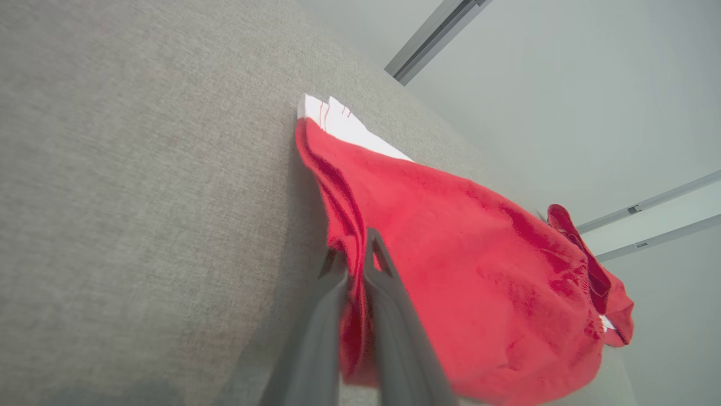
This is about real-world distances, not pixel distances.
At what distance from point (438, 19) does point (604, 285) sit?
0.467 metres

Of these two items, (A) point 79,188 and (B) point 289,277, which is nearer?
(A) point 79,188

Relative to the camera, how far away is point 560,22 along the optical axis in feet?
1.444

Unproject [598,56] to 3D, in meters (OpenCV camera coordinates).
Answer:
(0.435, -0.253, 0.482)

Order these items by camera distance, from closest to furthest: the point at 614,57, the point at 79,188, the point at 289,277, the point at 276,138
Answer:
1. the point at 79,188
2. the point at 289,277
3. the point at 276,138
4. the point at 614,57

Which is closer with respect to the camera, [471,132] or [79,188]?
[79,188]

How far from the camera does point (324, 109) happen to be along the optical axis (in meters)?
0.186

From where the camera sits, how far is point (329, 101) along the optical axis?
7.81 inches

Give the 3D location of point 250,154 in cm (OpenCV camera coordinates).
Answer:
(-5.4, -2.1, 13.9)

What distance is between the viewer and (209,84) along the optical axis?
0.475ft

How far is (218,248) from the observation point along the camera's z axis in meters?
0.110

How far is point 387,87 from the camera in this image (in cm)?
30.2

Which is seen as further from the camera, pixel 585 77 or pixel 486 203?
pixel 585 77

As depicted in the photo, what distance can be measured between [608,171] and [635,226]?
0.339 metres

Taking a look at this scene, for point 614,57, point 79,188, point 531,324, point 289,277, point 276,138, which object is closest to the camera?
point 79,188

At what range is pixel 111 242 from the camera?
0.293 feet

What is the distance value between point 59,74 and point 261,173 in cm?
8.5

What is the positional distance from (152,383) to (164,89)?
119 mm

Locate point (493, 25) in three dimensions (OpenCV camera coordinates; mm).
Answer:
(223, -282, 449)

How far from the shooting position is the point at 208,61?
0.152 meters

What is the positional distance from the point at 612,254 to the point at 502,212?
3.412ft

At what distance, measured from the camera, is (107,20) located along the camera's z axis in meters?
0.125

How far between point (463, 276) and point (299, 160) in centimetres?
12.5
